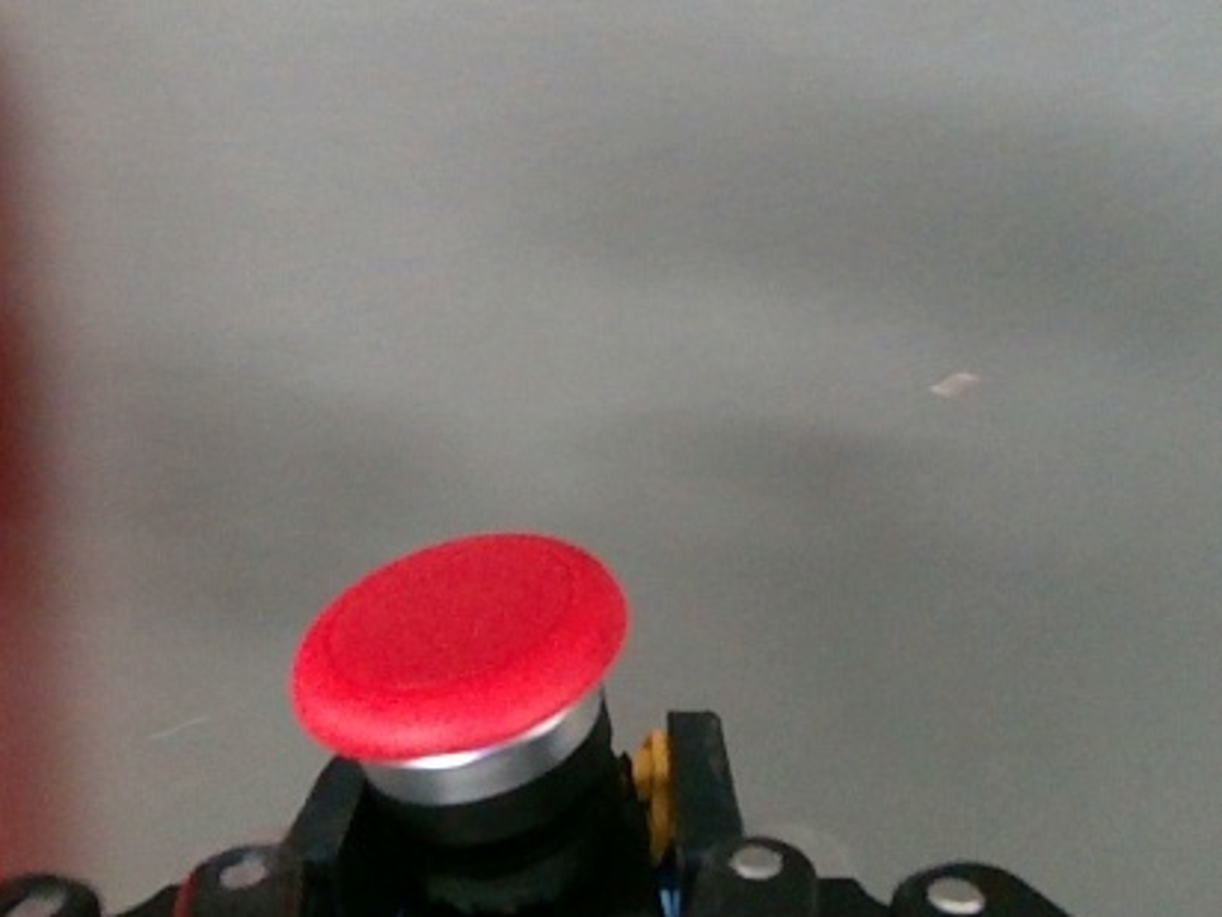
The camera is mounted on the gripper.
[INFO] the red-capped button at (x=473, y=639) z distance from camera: 12.6 cm
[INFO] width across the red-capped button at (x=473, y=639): 3.8 cm
